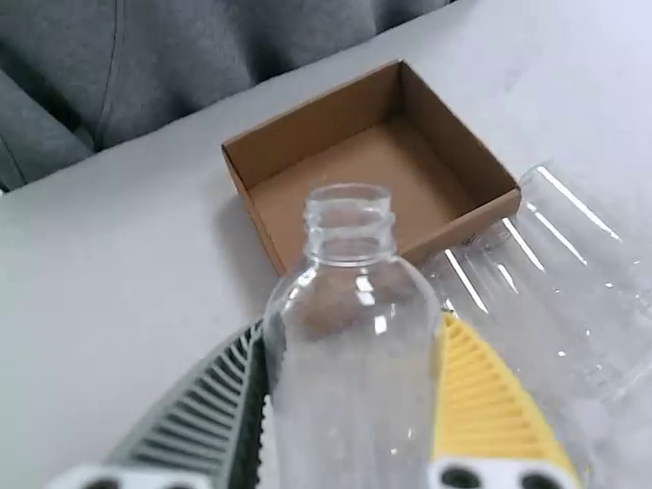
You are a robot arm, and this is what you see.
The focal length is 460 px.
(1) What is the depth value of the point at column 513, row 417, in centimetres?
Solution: 8.7
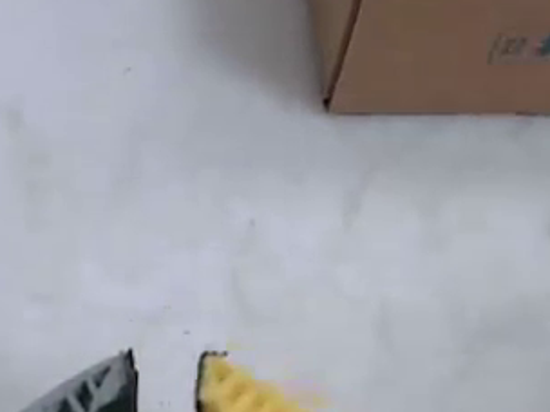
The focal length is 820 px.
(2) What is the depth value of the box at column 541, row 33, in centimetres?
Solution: 20.2
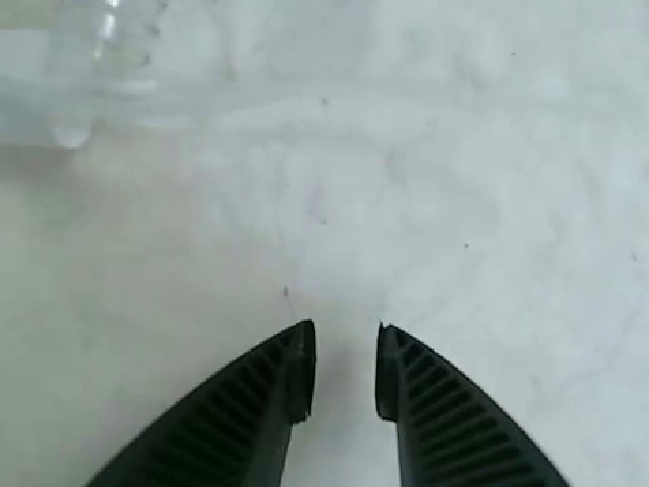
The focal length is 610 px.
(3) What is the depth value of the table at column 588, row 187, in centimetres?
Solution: 16.7
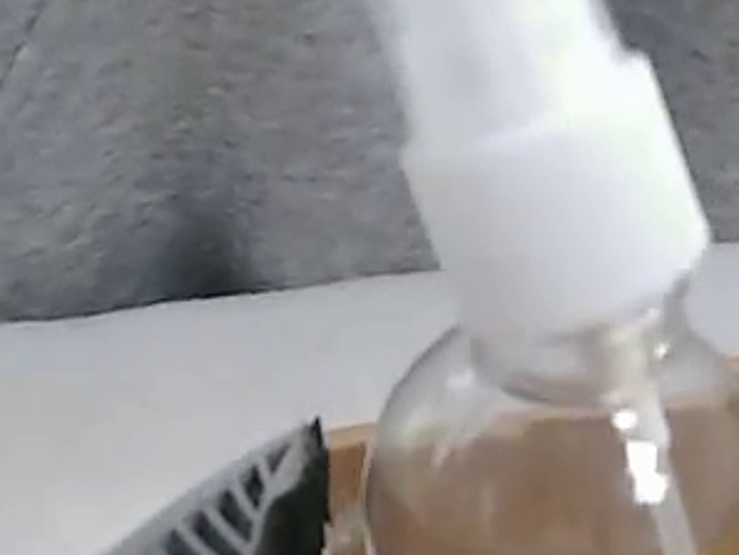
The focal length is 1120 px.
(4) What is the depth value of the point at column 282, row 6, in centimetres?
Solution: 27.9
